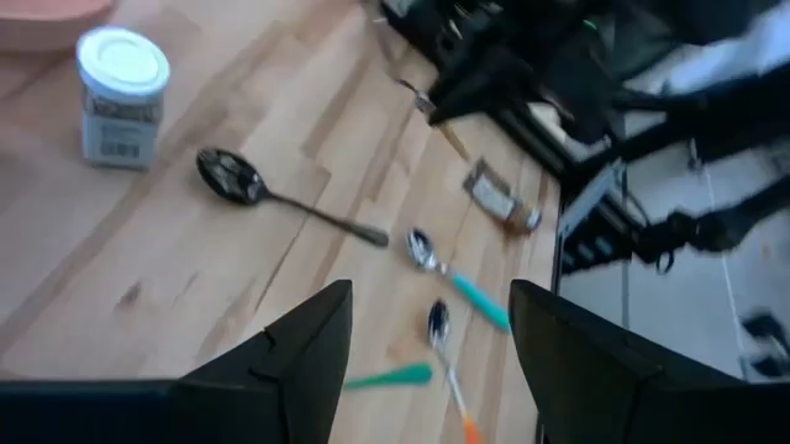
Would the test x > width / 2 evaluate to true for the small jar located at (121, 62)?
No
Sweeping your eyes across this photo in one direction, from which side, right or left, should you start so that the small jar located at (121, 62) is seen before the spoon located at (417, 242)?
Left
Adding atmospheric haze in post, where far objects fade toward gray, which of the spoon located at (417, 242) or the small jar located at (121, 62) would keep more of its original color?
The small jar
